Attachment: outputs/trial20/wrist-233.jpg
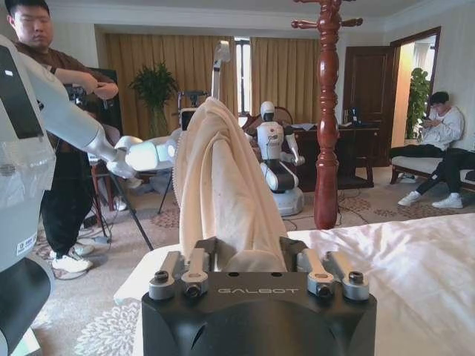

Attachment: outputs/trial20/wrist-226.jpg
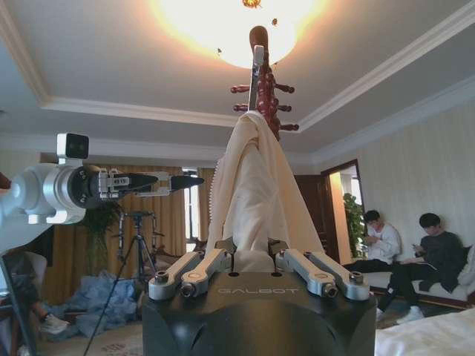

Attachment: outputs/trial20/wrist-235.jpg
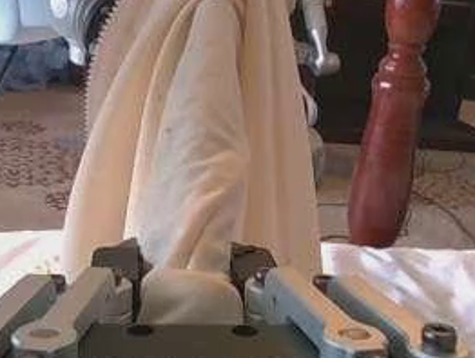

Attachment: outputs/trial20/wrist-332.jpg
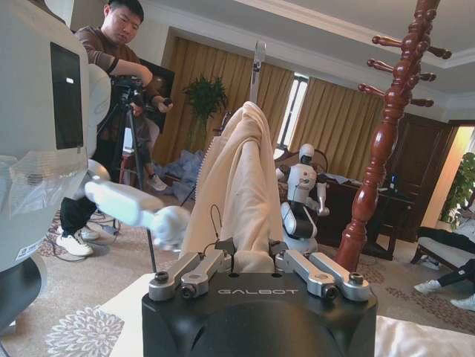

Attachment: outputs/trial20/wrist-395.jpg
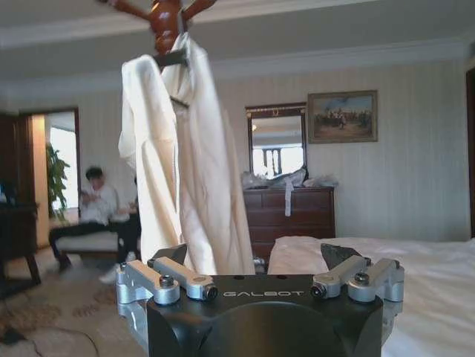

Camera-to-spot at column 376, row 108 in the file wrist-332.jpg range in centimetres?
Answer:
517 cm.
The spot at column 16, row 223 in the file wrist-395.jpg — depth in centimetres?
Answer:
286 cm.
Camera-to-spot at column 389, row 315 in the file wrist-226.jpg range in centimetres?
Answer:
314 cm.
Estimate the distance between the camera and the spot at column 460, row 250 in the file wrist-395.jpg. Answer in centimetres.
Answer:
139 cm.
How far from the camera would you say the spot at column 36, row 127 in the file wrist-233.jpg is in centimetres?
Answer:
46 cm.
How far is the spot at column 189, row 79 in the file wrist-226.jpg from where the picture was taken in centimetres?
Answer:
311 cm.
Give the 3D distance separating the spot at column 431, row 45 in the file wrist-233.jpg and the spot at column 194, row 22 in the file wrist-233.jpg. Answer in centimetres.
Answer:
346 cm.
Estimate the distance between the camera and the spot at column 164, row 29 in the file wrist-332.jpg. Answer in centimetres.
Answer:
423 cm.
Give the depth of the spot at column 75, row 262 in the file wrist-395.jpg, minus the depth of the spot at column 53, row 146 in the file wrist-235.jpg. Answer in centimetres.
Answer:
57 cm.
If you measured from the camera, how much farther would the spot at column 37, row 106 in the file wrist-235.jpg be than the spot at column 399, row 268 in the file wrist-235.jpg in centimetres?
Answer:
261 cm.
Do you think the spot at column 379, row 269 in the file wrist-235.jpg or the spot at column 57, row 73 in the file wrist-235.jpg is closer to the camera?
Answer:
The spot at column 379, row 269 in the file wrist-235.jpg.
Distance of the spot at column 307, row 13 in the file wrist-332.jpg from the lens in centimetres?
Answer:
337 cm.
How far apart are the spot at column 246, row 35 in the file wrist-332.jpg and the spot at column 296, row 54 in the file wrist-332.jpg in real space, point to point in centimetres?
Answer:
81 cm.
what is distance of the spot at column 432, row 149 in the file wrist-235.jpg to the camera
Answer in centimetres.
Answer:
394 cm.
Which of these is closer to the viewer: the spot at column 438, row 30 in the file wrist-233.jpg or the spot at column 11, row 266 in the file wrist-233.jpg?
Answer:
The spot at column 11, row 266 in the file wrist-233.jpg.
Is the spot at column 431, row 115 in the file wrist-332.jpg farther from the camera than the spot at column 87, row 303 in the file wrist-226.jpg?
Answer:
Yes.
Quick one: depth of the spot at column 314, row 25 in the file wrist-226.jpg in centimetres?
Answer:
239 cm.
